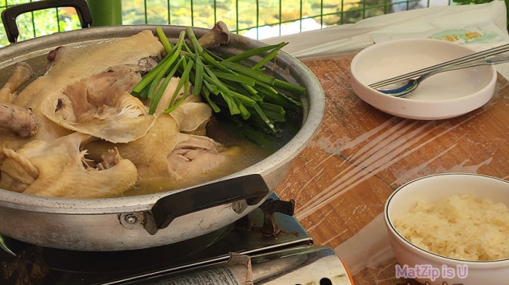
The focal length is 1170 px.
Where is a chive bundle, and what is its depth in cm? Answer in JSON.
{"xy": [221, 81], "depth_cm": 100.4}
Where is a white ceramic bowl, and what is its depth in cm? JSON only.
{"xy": [431, 90], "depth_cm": 128.9}
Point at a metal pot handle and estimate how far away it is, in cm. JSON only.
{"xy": [207, 200], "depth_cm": 81.0}
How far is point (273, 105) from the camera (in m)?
0.988
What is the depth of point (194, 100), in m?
0.982
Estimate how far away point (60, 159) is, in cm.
88.4
